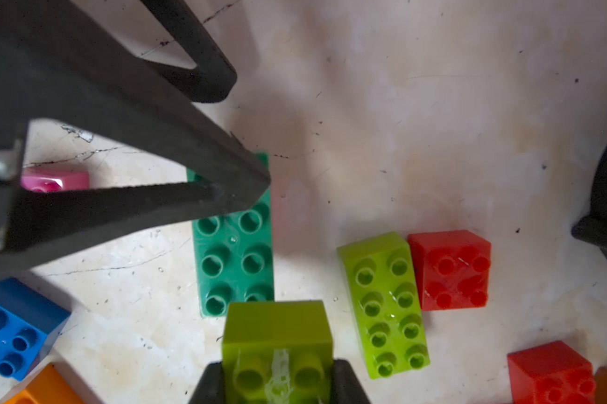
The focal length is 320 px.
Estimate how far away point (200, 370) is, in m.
0.183
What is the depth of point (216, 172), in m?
0.084
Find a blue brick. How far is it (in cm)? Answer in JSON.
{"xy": [2, 322], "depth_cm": 15.3}
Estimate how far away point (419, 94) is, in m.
0.152
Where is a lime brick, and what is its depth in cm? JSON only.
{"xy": [375, 259], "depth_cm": 14.9}
